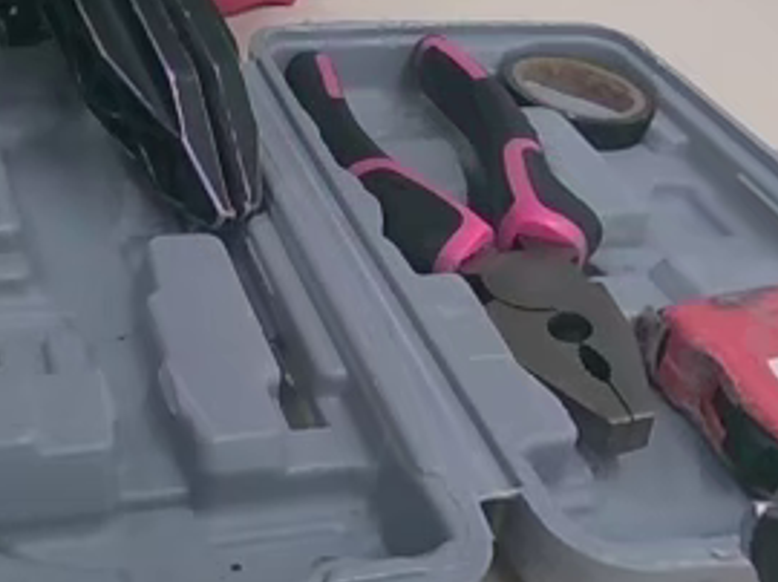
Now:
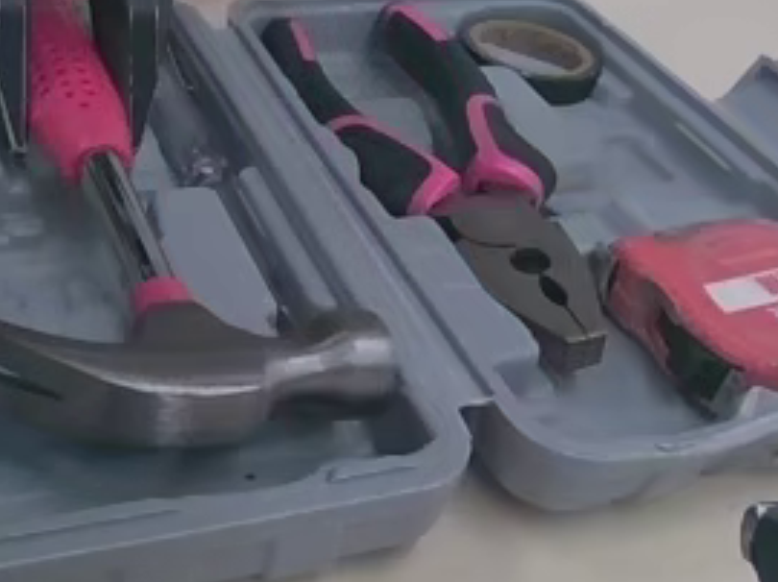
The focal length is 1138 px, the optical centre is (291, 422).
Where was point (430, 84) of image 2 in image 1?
[466, 126]
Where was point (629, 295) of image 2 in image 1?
[681, 369]
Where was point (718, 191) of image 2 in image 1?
out of view
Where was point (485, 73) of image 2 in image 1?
[527, 115]
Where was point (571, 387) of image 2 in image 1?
[614, 474]
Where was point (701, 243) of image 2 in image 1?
[764, 311]
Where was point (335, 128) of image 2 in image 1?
[359, 172]
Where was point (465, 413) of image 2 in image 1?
[487, 508]
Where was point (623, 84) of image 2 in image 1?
[679, 129]
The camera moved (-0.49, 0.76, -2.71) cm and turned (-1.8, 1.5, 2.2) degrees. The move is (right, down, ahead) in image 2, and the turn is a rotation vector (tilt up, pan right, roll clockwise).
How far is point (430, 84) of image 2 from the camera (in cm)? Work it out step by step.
Same point in image 1: (466, 126)
Lens distortion: small
With the camera's turn undone = (466, 126) rotated by (1.8, -1.5, -2.2) degrees = (425, 83)
Shift in x = 425 - 430 = -5 px, too small to triangulate
Estimated depth ~ 31.2 cm
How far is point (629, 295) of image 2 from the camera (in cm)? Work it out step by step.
Same point in image 1: (681, 369)
Lens distortion: small
With the camera's turn undone = (681, 369) rotated by (1.8, -1.5, -2.2) degrees = (646, 319)
Shift in y = 319 - 295 = 24 px
Pixels from centre = 319 - 422 = -103 px
Depth = (focal length * move down - pixels from centre * move ahead) / shift = (1138 * 0.76 - (-103) * (-2.71)) / 24 = (864.88 - 279.13) / 24 = 585.75 / 24 = 24.4 cm
